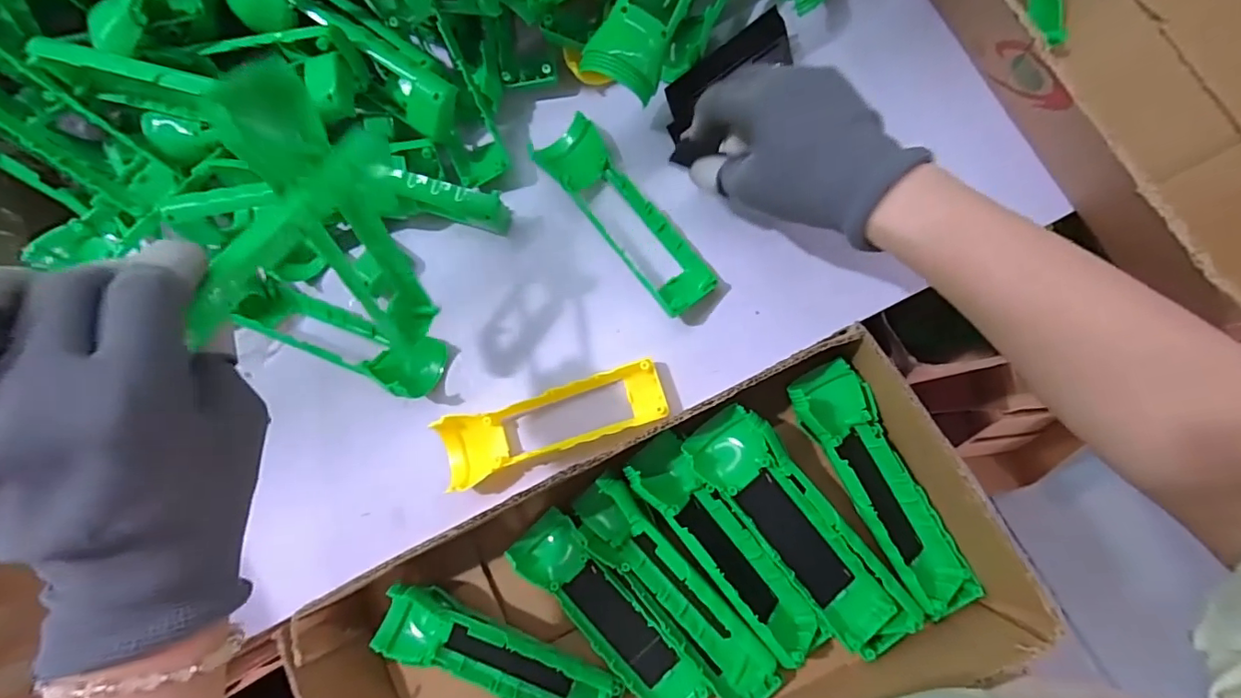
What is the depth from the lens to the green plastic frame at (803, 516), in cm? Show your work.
Edges: (709, 419), (894, 645)
Real size parallel to the image plane: about 19.0 cm
Size in the image = sqrt((894 - 709)^2 + (645 - 419)^2) = 292 px
Focal length: about 540 px
Depth = focal length * real size / size in the image = 540 * 19.0 / 292 = 35.1 cm
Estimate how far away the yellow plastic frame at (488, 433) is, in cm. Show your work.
Edges: (447, 457), (665, 394)
Real size parallel to the image plane: about 16.0 cm
Size in the image = sqrt((665 - 447)^2 + (457 - 394)^2) = 227 px
Depth = focal length * real size / size in the image = 540 * 16.0 / 227 = 38.1 cm
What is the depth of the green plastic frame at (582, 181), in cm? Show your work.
Edges: (560, 137), (700, 303)
Real size parallel to the image plane: about 15.2 cm
Size in the image = sqrt((700 - 560)^2 + (303 - 137)^2) = 217 px
Depth = focal length * real size / size in the image = 540 * 15.2 / 217 = 37.8 cm
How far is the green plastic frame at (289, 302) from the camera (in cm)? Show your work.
Edges: (242, 303), (443, 378)
Real size parallel to the image plane: about 16.0 cm
Size in the image = sqrt((443 - 242)^2 + (378 - 303)^2) = 215 px
Depth = focal length * real size / size in the image = 540 * 16.0 / 215 = 40.2 cm
